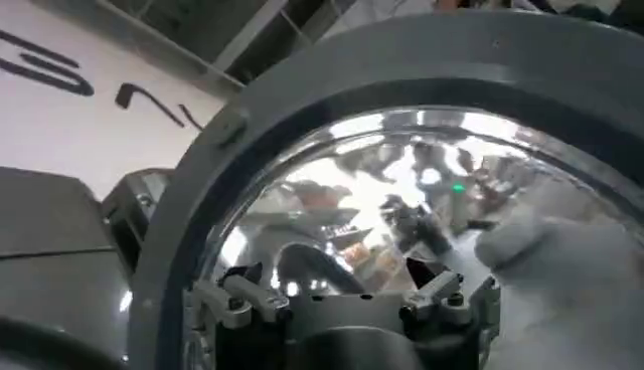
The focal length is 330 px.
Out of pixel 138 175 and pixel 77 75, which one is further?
pixel 77 75

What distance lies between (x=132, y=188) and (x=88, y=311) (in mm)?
241

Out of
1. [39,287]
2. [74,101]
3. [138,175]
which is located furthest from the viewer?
[74,101]

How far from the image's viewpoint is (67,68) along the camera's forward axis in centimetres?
189.4

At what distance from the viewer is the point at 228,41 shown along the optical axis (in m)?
3.764

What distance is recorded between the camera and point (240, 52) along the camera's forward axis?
388.4cm

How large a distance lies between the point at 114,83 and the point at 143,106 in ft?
0.695

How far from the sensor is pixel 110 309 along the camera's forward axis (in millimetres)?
375

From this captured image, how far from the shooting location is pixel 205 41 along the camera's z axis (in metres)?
3.628

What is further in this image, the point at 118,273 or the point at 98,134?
the point at 98,134

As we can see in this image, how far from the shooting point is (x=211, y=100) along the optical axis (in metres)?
3.466

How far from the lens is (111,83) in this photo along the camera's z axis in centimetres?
213.5

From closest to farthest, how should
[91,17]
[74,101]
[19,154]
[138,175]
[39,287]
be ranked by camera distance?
[39,287] < [138,175] < [19,154] < [74,101] < [91,17]

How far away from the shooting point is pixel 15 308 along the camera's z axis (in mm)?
308

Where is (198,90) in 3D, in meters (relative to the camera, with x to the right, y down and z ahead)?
(-1.223, -0.954, 3.345)

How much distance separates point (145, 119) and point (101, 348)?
2138 mm

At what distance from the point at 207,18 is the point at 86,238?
12.189 ft

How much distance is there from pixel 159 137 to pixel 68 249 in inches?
76.81

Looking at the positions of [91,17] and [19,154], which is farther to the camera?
[91,17]

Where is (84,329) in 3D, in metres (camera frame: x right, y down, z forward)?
(-0.243, 0.149, 0.340)

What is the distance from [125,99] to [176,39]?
64.42 inches

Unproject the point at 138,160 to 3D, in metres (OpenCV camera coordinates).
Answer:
(-0.992, -0.137, 1.807)

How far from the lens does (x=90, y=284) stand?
1.241 ft
